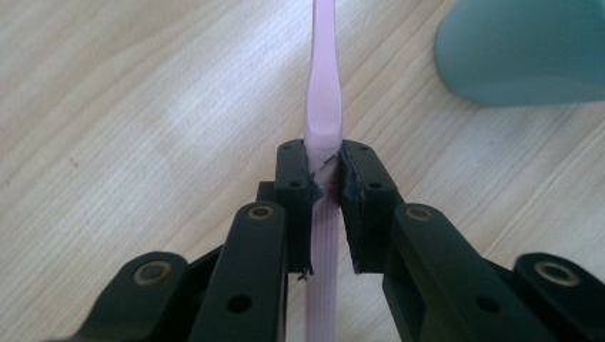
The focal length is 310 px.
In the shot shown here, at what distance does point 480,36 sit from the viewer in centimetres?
14.4

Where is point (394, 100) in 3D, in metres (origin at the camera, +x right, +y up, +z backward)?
(0.056, 0.044, -0.190)

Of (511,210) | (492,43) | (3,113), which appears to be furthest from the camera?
(511,210)

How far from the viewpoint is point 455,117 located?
19.5 centimetres

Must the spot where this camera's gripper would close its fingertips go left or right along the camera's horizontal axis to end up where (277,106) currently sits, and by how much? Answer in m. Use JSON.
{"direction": "left", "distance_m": 0.025}

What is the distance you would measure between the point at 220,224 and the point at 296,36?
119mm

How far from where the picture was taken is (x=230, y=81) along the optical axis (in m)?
0.18

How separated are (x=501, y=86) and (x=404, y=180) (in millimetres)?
72

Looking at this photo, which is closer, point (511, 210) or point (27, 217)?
point (27, 217)

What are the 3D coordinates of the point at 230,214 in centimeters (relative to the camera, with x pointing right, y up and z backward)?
(-4.2, -2.5, -18.2)

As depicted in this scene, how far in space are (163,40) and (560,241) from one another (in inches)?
11.14

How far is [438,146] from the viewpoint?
0.639ft

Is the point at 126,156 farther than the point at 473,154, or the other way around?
the point at 473,154

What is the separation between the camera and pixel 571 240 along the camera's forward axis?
0.21 m

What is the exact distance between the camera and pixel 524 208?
0.671ft

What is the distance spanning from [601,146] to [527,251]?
8.8 cm

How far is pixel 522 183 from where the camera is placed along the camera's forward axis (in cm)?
20.3

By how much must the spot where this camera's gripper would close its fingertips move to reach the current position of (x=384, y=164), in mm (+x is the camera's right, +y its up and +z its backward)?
(41, 6, -80)

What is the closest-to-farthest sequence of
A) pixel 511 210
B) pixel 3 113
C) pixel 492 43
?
pixel 492 43, pixel 3 113, pixel 511 210

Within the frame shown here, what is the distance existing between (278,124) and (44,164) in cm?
13.1

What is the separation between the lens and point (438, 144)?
0.20 metres

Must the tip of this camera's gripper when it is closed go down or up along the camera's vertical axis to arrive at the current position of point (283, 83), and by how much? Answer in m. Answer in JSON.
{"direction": "up", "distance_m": 0.054}

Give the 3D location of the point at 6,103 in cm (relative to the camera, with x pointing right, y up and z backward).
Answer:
(-15.9, 3.7, -16.5)

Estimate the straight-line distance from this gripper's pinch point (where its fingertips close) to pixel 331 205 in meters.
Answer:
0.02

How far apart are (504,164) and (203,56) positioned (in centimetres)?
19.9

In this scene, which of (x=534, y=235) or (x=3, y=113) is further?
(x=534, y=235)

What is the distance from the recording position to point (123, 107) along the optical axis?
0.565 feet
